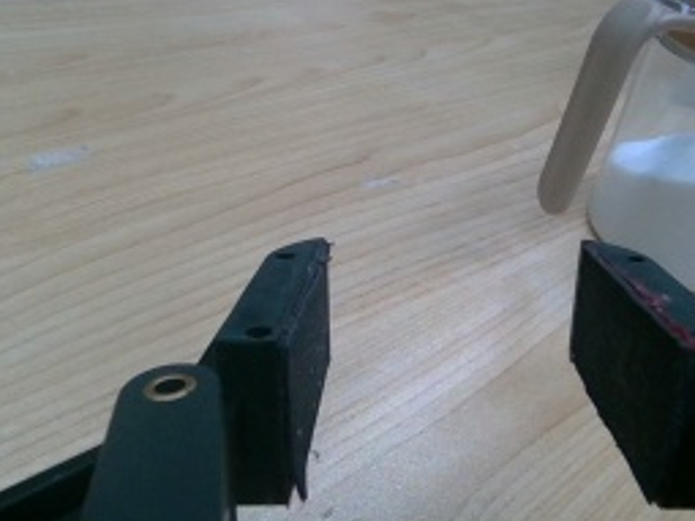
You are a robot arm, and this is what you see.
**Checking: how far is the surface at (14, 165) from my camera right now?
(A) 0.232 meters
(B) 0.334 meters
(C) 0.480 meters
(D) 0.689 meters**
A

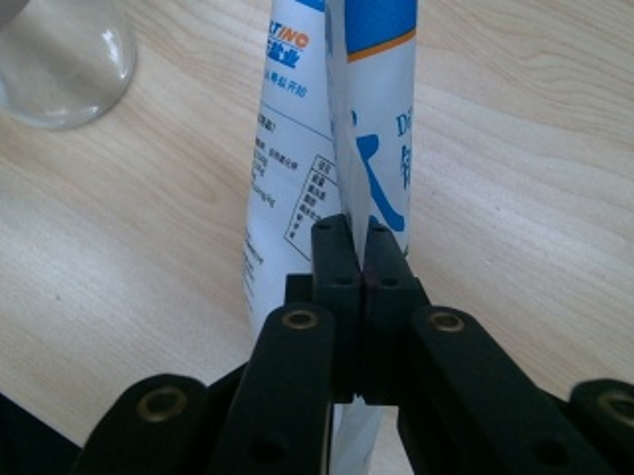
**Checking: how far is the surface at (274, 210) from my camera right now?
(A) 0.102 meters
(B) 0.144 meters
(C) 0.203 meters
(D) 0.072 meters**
B

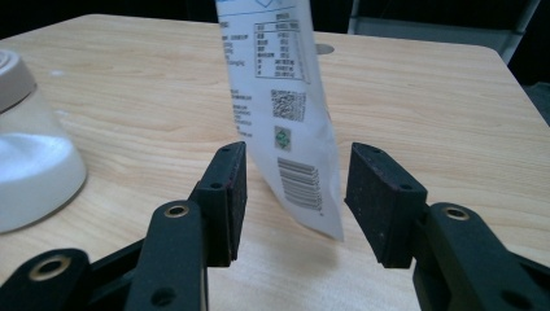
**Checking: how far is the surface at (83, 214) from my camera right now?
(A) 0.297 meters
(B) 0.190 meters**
B

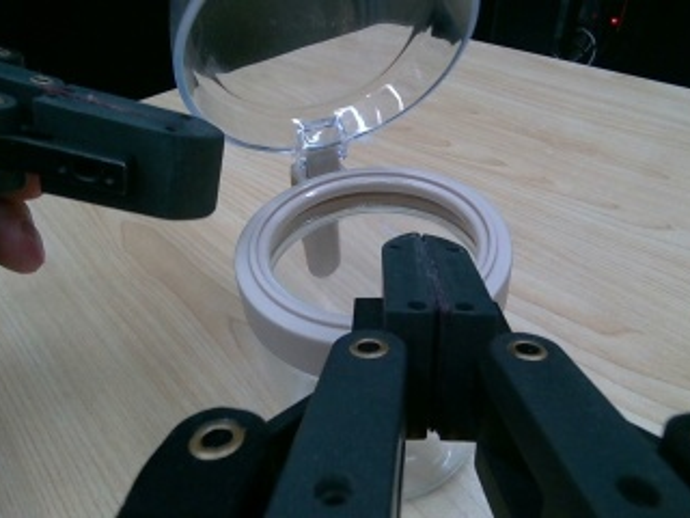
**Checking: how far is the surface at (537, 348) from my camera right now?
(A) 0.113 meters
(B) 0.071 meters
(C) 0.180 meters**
B

